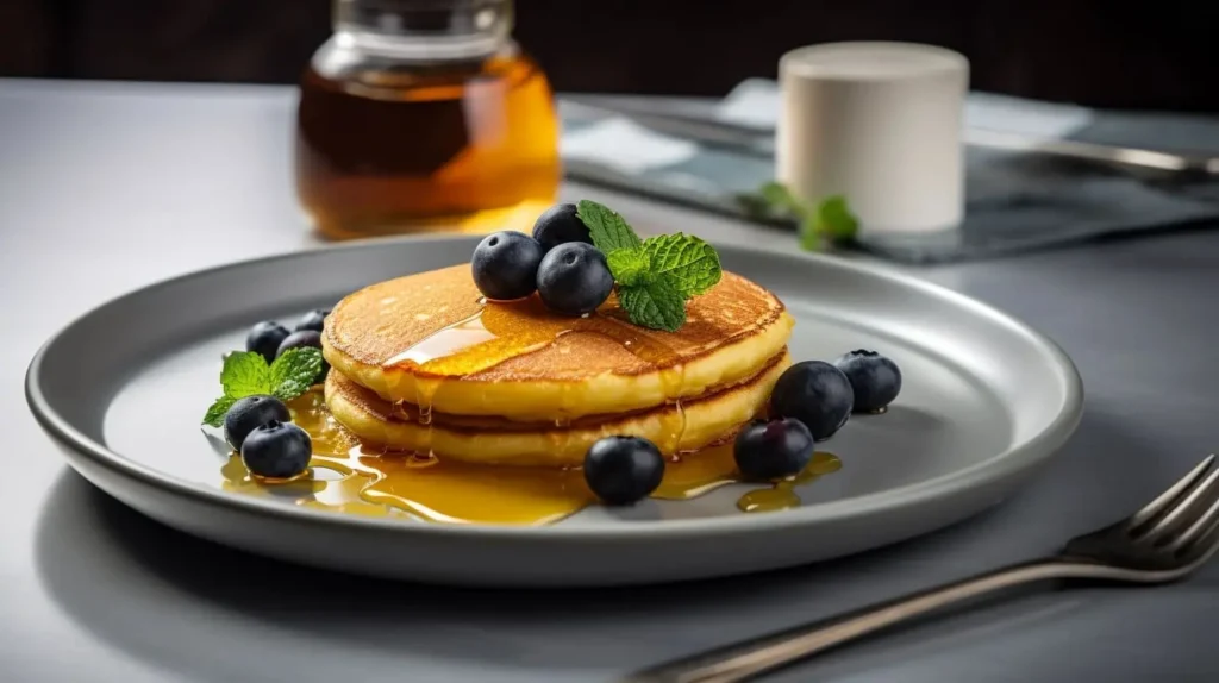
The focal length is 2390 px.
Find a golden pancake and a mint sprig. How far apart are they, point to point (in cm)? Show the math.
Golden pancake: at (543, 349), depth ≈ 50.9 cm
Mint sprig: at (651, 268), depth ≈ 52.6 cm
Gap across the image ≈ 2.9 cm
Depth gap = 52.6 - 50.9 = 1.7 cm
Distance = sqrt(gap across the image^2 + depth gap^2) = sqrt(2.9^2 + 1.7^2) = 3.4 cm
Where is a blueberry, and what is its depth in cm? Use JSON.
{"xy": [773, 450], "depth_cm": 48.6}
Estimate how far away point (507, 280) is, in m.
0.529
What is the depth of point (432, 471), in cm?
49.9
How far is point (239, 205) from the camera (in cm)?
76.5
